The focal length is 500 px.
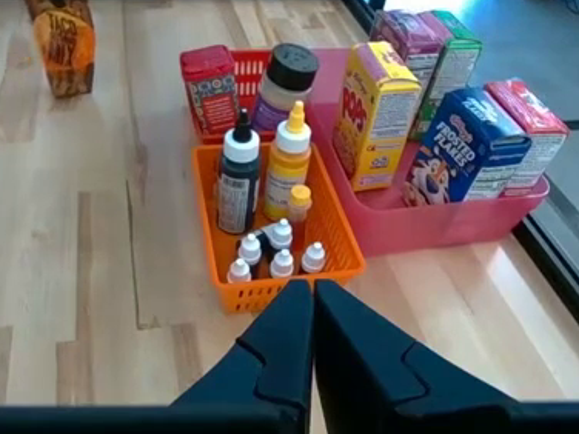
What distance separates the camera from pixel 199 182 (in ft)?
1.339

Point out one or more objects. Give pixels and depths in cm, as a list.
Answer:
- pink tray (442,227): 44.1 cm

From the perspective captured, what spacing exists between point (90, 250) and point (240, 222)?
12.9 centimetres

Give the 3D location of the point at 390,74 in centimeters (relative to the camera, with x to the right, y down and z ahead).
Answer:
(8.4, -11.9, 42.0)

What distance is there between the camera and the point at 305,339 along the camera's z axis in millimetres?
76

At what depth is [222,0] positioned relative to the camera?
29.83 inches

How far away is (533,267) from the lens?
469 mm

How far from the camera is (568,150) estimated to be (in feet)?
7.038

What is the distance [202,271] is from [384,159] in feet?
0.662

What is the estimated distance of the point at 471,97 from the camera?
41.1 cm

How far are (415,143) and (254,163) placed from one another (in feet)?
0.751

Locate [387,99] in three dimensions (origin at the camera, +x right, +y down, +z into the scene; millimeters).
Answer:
(82, -99, 425)

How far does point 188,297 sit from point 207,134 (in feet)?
0.520

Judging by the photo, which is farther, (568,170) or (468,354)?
(568,170)

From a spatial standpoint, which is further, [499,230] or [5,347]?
[499,230]

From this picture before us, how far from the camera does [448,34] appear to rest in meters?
0.494

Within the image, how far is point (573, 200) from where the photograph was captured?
6.288 ft
